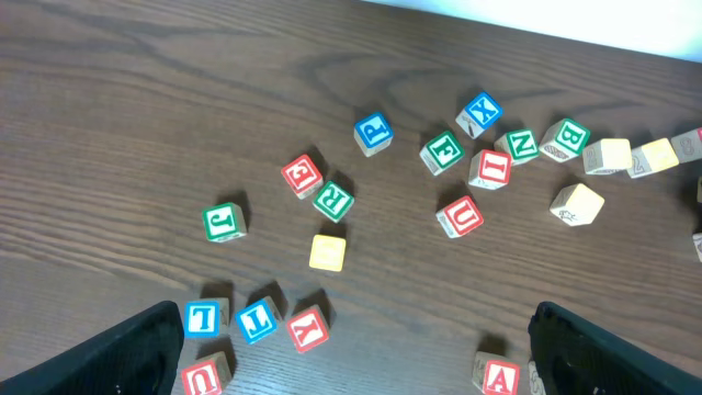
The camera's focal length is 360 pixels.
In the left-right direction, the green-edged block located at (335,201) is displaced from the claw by two centimetres left.
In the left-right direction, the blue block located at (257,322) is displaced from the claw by nine centimetres left.
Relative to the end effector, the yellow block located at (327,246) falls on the left.
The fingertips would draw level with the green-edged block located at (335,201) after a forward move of twenty-three centimetres.
